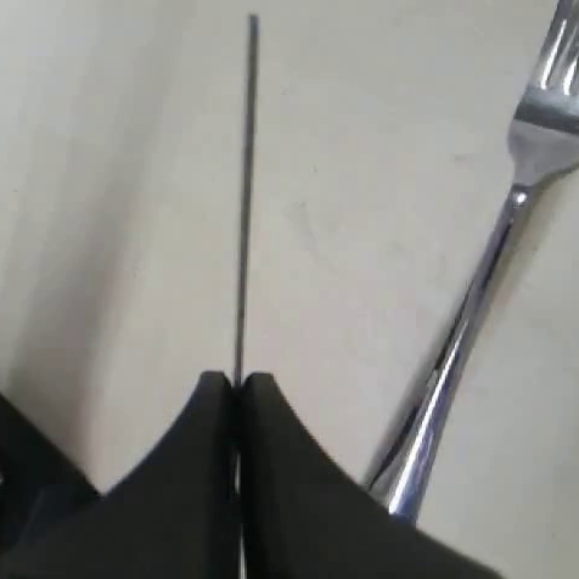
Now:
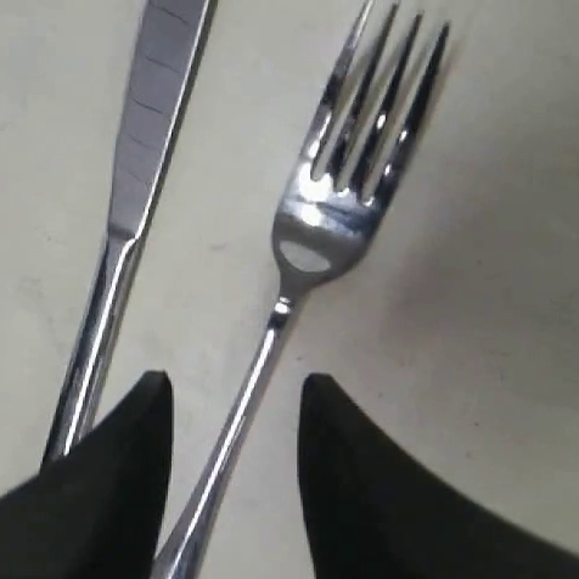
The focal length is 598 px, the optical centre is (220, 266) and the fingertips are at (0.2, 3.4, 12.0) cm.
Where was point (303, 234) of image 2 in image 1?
[539, 135]
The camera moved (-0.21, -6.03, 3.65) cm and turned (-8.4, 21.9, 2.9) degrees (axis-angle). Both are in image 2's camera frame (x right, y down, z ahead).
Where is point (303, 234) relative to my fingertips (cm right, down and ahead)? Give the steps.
Same point in image 1: (539, 135)
Lens distortion: small
Corrected for the turn = (539, 135) rotated by (8.4, -21.9, -2.9) degrees = (283, 50)
Shift in y = 50 − 234 = -184 px
Pixels from centre = 50 − 266 = -216 px
Depth = (focal length × move down − pixels from centre × move ahead) / shift = (598 × (-6.03) − (-216) × 3.65) / (-184) = (-3605.94 − (-788.4)) / (-184) = -2817.54 / (-184) = 15.3 cm
Right of the camera = (x − centre x) × depth / focal length = (303 − 220) × 15.3 / 598 = 2.1 cm
Down from the camera = (y − centre y) × depth / focal length = (234 − 266) × 15.3 / 598 = -0.8 cm
Offset = (right, down, depth) − fingertips = (2.1, -0.8, 15.3) − (0.2, 3.4, 12.0) = (1.9, -4.2, 3.3) cm
Is that point where the fingertips would close? no
